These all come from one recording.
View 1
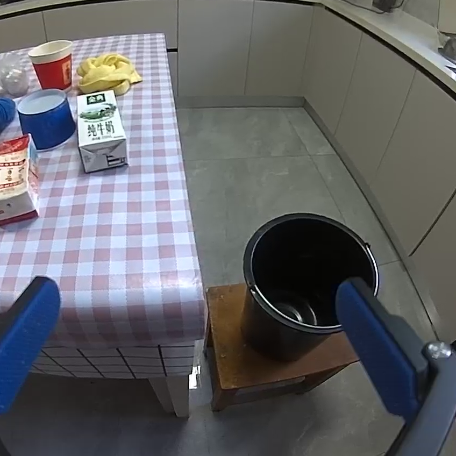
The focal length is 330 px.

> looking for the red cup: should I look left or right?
left
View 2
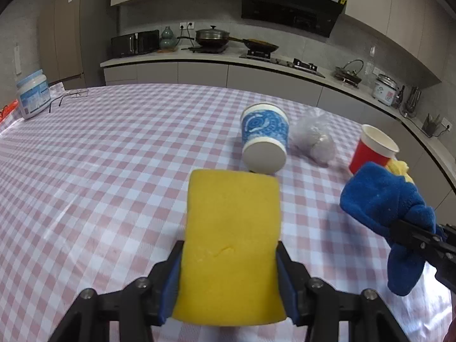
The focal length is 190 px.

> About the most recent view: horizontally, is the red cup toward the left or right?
right
